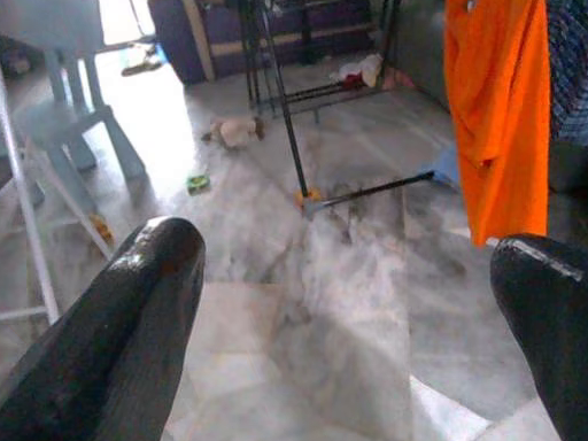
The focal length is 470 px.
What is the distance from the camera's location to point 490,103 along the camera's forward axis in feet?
2.364

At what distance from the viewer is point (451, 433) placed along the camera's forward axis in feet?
2.521

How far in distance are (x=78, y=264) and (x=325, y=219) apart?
2.170 feet

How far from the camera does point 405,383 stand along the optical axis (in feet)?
2.786

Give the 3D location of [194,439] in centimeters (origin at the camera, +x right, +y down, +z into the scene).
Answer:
(-17.6, 38.9, 83.0)

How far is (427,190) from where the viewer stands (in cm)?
129.5

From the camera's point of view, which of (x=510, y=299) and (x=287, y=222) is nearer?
(x=510, y=299)

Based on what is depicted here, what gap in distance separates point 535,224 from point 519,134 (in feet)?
0.497

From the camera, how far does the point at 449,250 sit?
109.7 cm

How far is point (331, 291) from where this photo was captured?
105.1cm

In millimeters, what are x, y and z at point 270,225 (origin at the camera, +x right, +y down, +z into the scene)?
(-64, 14, 1272)

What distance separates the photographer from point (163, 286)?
0.078m

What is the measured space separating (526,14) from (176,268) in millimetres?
689

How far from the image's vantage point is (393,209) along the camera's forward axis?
1249mm

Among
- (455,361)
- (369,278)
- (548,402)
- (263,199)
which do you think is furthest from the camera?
(263,199)

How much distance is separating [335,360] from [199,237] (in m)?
0.861

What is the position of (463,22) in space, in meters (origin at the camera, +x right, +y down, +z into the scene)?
(0.285, -0.334, 0.750)

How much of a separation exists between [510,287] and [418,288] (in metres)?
0.965

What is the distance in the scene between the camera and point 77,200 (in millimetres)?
1379

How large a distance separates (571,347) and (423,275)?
101.2 cm

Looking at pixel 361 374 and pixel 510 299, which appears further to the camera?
pixel 361 374

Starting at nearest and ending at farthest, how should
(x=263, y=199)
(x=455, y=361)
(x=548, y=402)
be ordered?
(x=548, y=402)
(x=455, y=361)
(x=263, y=199)

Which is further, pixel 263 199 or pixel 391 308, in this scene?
pixel 263 199
